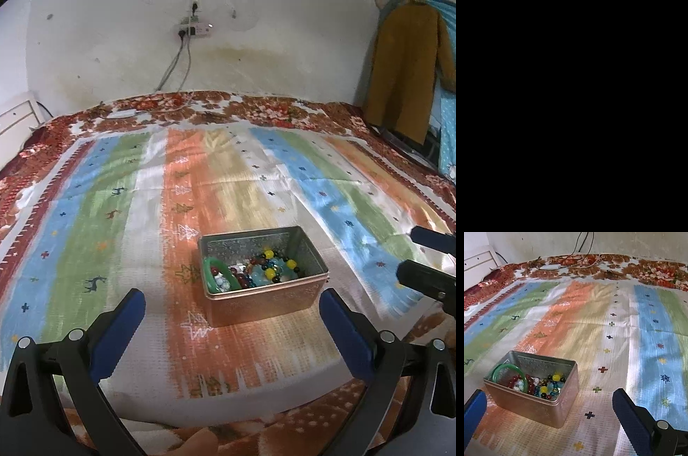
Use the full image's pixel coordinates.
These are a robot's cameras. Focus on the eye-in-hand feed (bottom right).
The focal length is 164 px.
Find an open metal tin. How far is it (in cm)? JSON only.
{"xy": [536, 410], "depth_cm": 22.7}
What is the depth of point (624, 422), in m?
0.089
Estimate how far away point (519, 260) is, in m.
1.250
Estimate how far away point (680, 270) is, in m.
0.695
